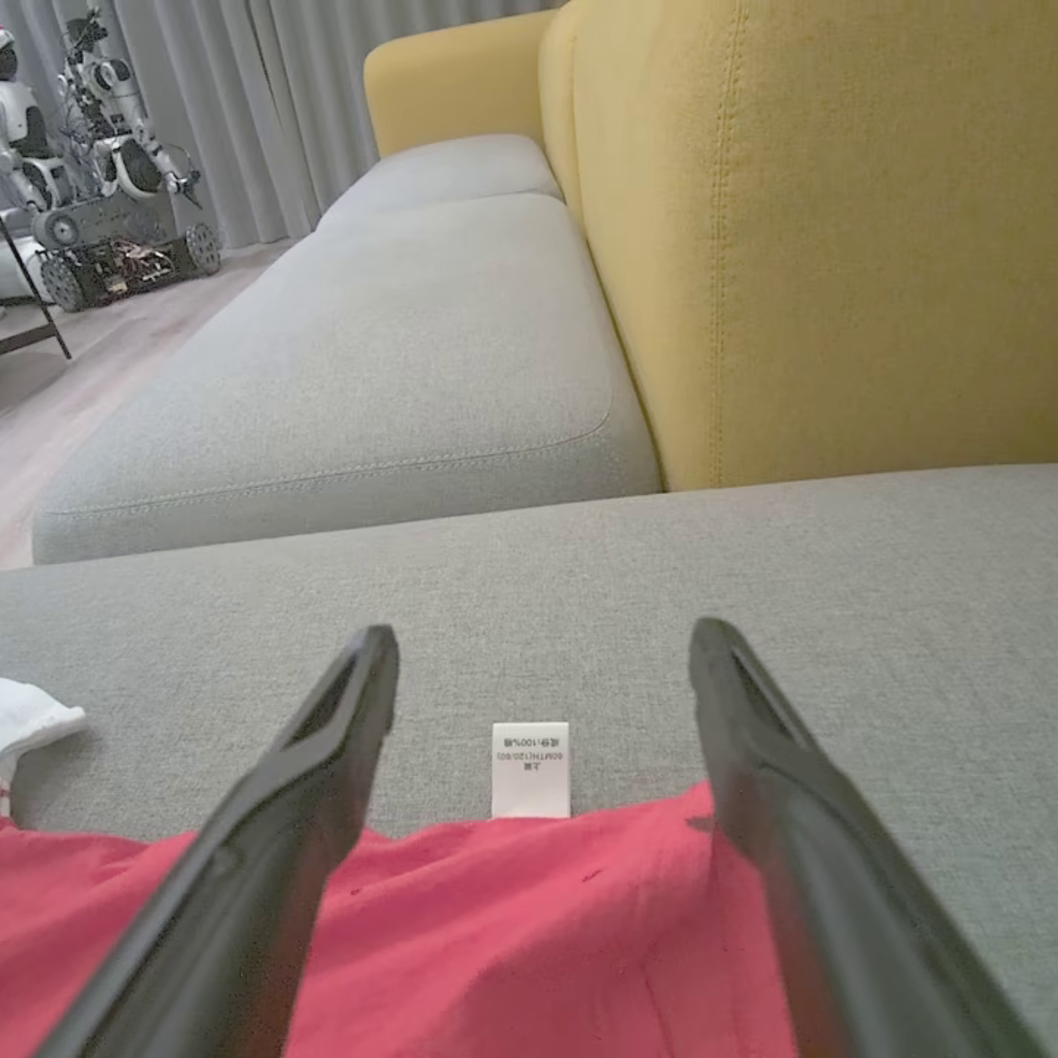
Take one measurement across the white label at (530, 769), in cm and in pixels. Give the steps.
Physical span ≈ 2.6 cm
Edge pixels: (491, 769), (570, 769)
Span in pixels = 570 - 491 = 79 px
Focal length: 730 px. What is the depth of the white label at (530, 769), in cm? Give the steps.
Distance = focal length × physical span / span in pixels = 730 × 2.6 / 79 = 24.0 cm
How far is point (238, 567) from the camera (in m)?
0.418
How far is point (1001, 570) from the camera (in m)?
0.324
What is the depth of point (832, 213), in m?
0.428
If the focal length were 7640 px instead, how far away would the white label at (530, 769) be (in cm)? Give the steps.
Distance = focal length × physical span / span in pixels = 7640 × 2.6 / 79 = 251.4 cm
